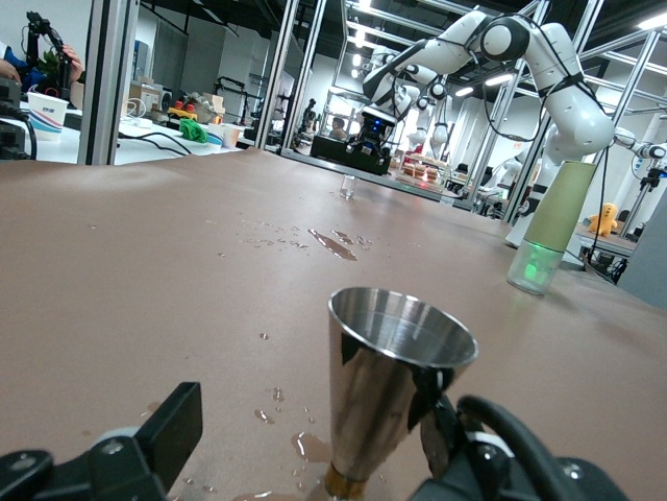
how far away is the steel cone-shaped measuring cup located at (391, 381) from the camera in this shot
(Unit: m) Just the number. 0.122
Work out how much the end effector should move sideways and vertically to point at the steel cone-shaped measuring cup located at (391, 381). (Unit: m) right: 0.027, then up: 0.028
